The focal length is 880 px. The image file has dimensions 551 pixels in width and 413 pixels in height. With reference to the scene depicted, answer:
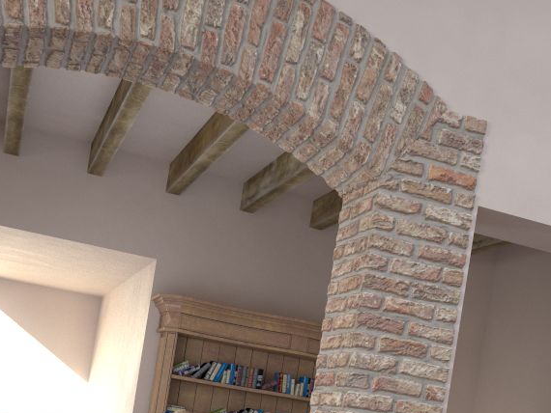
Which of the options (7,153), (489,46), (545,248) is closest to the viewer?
(489,46)

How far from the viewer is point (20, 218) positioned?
233 inches

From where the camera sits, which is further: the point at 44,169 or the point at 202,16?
the point at 44,169

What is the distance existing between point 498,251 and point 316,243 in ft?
5.06

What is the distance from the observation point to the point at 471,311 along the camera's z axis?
6.87 meters

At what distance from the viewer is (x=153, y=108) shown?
5.28 metres

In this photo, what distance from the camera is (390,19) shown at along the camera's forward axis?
12.1 feet

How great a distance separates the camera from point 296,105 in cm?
347

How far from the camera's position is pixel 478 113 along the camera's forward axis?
374 centimetres

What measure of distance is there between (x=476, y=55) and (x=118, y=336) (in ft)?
14.4

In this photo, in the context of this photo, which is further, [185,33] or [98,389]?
[98,389]

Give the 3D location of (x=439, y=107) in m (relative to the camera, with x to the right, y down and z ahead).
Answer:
(0.65, -0.38, 3.67)

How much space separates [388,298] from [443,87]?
34.8 inches

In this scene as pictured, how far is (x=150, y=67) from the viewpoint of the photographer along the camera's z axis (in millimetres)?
3520

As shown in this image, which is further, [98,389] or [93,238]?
[98,389]

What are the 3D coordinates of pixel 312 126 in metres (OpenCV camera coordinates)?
(0.14, -0.29, 3.53)

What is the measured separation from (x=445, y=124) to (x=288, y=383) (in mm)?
2908

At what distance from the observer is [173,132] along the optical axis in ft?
18.5

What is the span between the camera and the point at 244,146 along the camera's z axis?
566 centimetres

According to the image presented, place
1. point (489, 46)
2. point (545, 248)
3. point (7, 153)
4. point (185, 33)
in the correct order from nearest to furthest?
point (185, 33) → point (489, 46) → point (545, 248) → point (7, 153)

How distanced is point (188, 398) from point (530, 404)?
242 centimetres

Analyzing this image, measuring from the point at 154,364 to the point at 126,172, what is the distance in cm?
131

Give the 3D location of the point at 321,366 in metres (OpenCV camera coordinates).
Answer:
(0.19, 0.66, 3.66)
